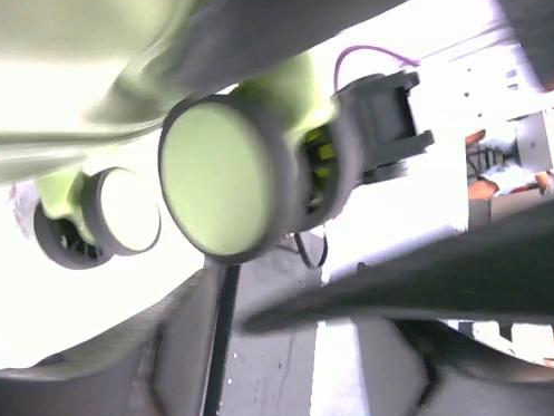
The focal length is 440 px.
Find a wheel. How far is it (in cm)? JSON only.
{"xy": [225, 161], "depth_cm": 12.7}
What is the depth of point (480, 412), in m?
0.050
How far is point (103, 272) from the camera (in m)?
0.285
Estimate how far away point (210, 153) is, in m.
0.130
